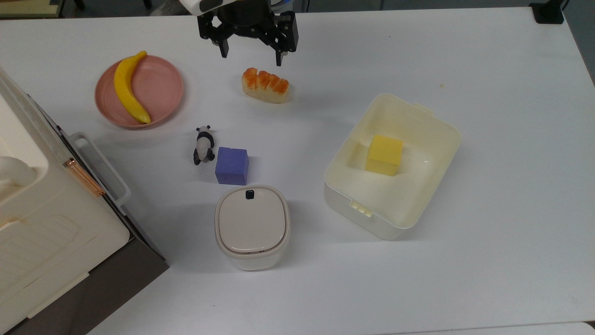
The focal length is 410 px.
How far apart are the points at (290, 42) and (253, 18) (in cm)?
7.8
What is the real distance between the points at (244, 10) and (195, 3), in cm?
7.5
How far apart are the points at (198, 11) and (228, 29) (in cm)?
11.2
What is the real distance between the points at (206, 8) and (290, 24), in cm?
13.6
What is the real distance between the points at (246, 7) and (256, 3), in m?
0.01
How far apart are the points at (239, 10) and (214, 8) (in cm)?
8.0
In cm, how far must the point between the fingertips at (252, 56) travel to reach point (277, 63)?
4.8
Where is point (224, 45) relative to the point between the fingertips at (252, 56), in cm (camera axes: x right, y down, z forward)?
-4.3, -1.2, -1.8
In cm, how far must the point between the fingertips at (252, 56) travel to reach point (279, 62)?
5.1
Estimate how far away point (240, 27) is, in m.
0.62
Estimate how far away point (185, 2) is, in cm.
49.4
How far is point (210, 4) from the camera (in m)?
0.51
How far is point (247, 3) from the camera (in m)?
0.54
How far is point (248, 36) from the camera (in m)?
0.63
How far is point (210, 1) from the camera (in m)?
0.50
